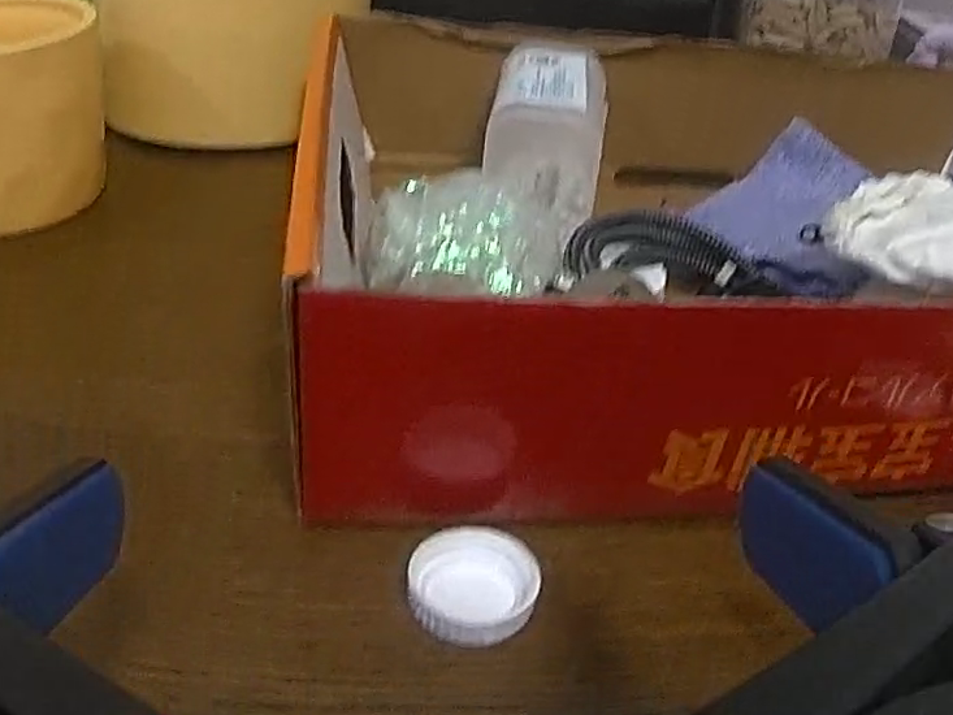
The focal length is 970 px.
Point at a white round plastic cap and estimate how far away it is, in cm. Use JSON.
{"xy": [472, 576], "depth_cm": 21.1}
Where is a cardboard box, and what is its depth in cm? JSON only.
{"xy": [428, 406], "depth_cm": 21.4}
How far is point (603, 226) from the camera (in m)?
0.318
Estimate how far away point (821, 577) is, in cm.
11.1
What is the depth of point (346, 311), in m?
0.201
